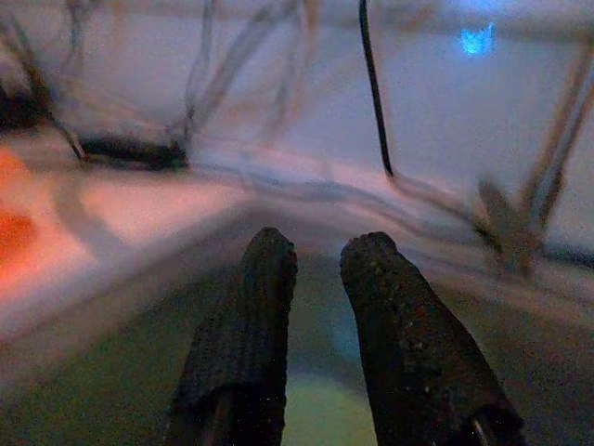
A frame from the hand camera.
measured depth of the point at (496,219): 0.288 meters
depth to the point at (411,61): 0.336 meters
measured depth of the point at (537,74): 0.300 meters
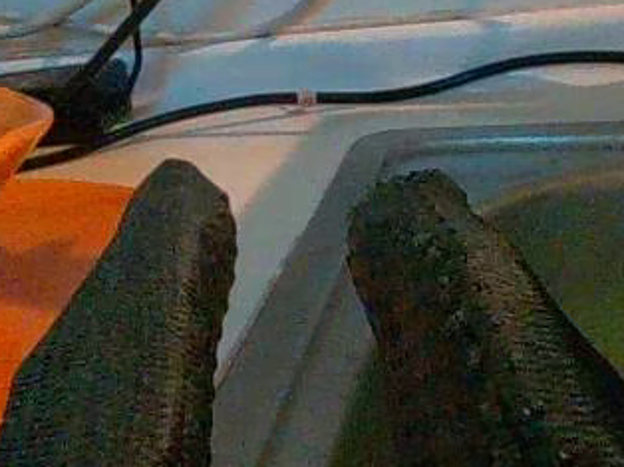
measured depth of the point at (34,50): 0.434 meters
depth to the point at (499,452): 0.068 meters
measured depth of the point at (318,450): 0.184 meters
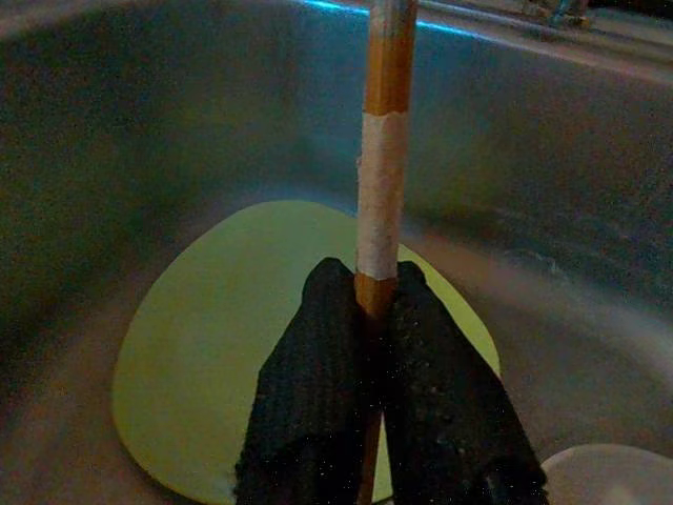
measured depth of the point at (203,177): 0.289 meters
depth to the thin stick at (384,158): 0.072 meters
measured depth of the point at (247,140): 0.290 meters
